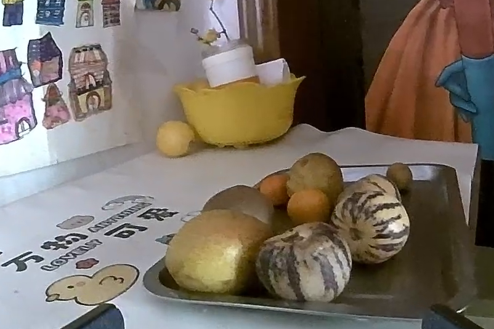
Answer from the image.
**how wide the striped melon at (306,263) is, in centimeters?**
about 5.2 centimeters

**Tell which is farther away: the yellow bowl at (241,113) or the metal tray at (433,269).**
the yellow bowl

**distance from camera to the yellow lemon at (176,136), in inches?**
about 26.5 inches

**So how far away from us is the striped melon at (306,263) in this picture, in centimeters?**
about 24.0 centimeters

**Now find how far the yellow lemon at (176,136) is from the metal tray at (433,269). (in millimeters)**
about 477 millimeters

